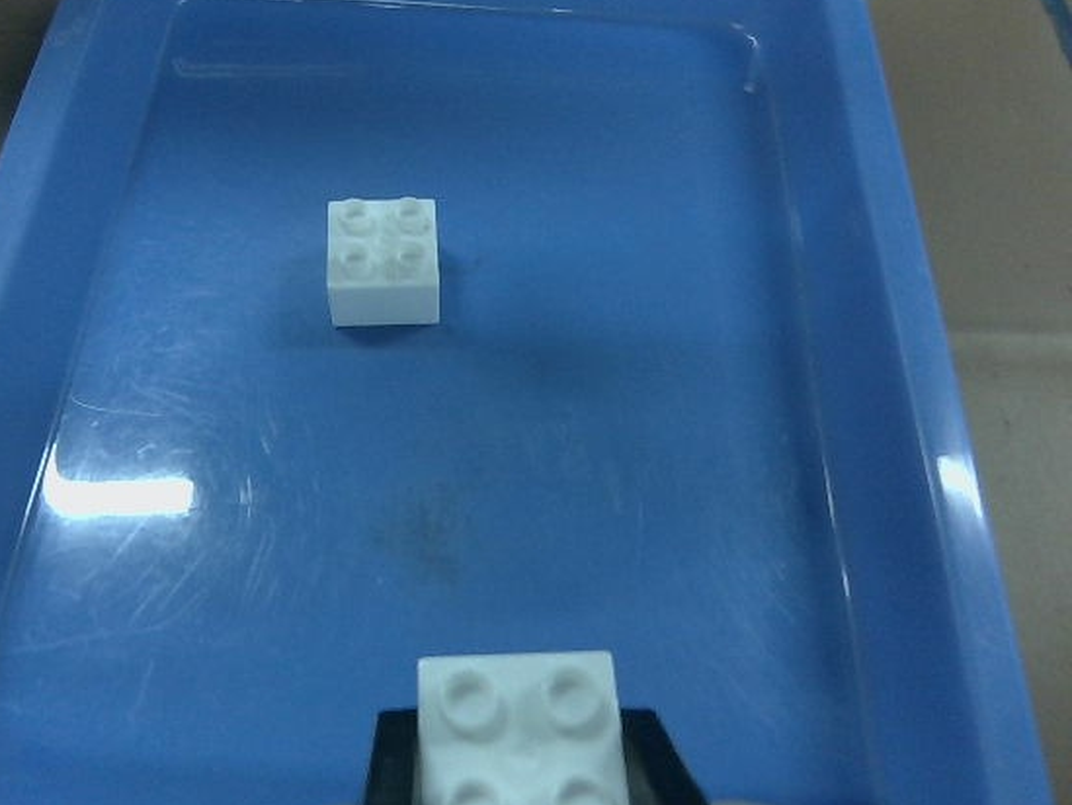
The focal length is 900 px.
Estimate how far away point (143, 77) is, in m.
0.320
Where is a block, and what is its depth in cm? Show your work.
Pixel: (518, 731)
Endpoints: (420, 768), (621, 759)
Apparent span = sqrt((621 - 420)^2 + (768 - 759)^2) = 201 px
True span ≈ 3.1 cm
Distance from the camera = focal length * true span / apparent span = 900 * 3.1 / 201 = 13.9 cm
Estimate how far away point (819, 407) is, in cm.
26.4
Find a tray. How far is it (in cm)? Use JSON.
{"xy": [184, 516], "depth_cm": 24.4}
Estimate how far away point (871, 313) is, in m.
0.251
